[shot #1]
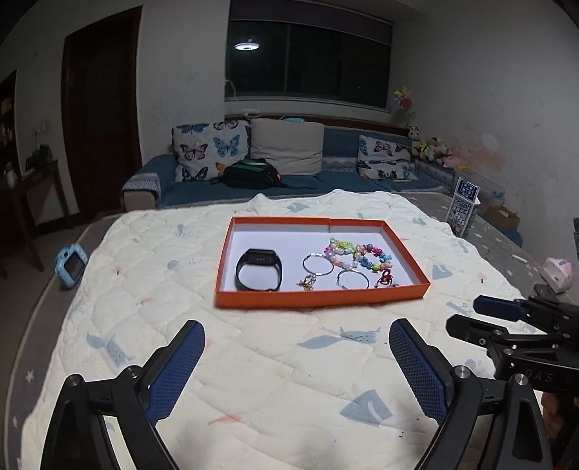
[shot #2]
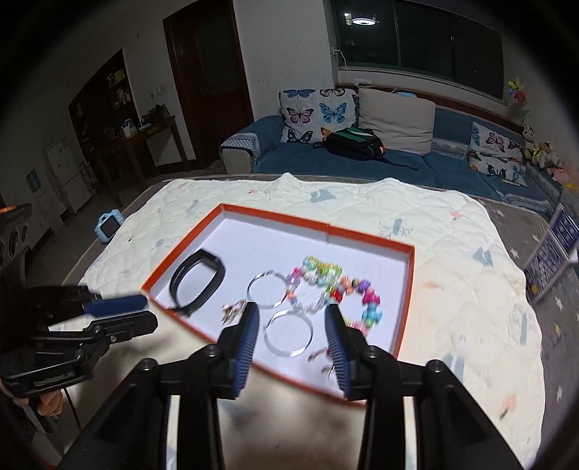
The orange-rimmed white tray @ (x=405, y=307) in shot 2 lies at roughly 7.7 inches from the camera.
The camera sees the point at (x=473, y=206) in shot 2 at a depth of 12.7 inches.
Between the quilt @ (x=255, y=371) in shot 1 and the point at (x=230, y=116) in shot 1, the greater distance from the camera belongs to the point at (x=230, y=116) in shot 1.
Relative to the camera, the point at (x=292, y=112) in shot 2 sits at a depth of 59.1 inches.
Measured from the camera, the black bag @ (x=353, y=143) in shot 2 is 49.3 inches away.
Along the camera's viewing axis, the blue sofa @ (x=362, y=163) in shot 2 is 48.8 inches out.
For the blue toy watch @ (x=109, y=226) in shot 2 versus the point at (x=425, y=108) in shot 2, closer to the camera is the blue toy watch @ (x=109, y=226) in shot 2.
